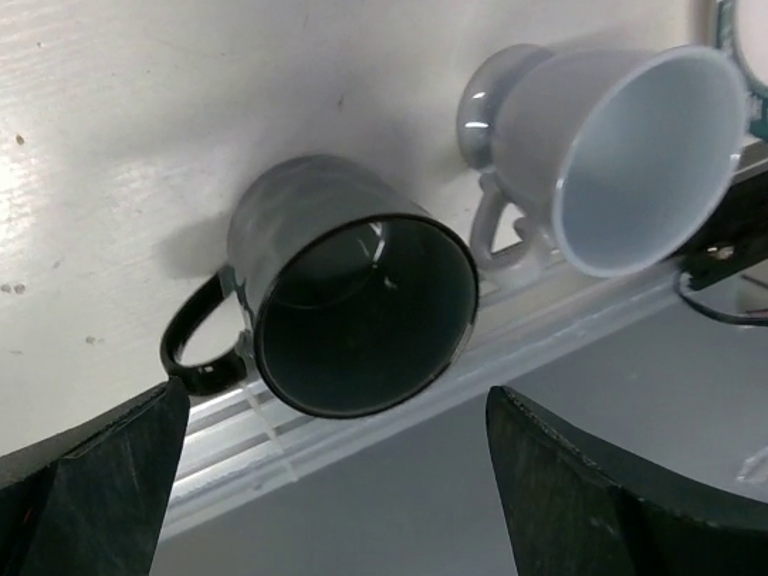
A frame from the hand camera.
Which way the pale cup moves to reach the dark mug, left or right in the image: left.
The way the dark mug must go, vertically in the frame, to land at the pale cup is up.
